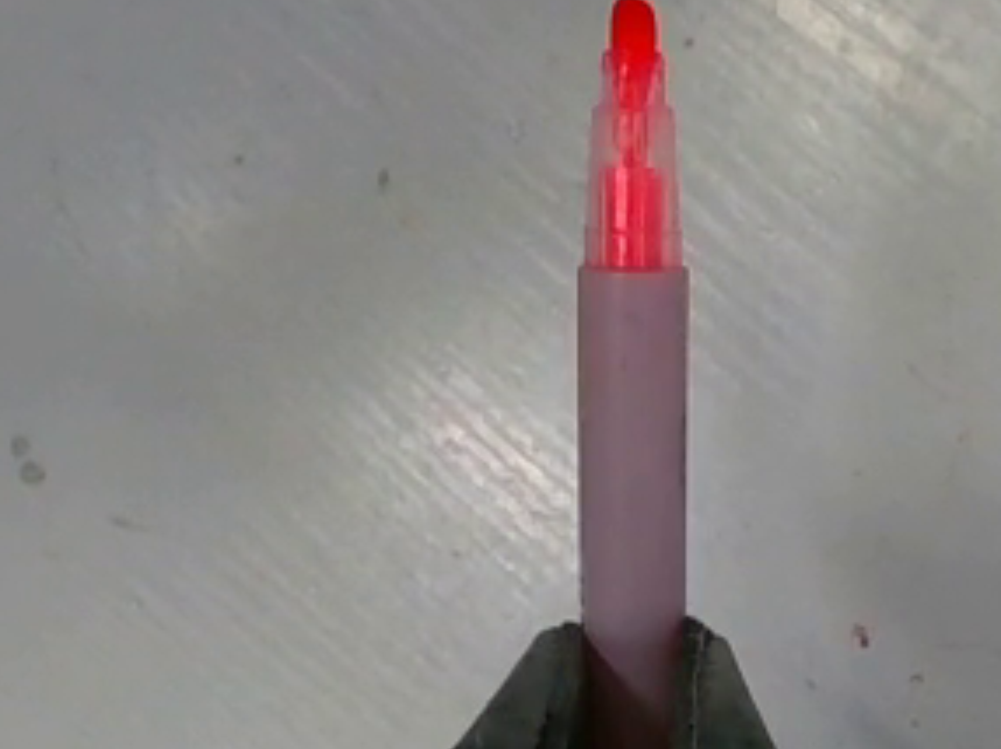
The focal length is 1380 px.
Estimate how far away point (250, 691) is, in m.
0.24
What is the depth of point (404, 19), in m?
0.23
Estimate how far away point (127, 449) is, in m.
0.24
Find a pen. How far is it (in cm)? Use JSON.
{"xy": [635, 260], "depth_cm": 13.2}
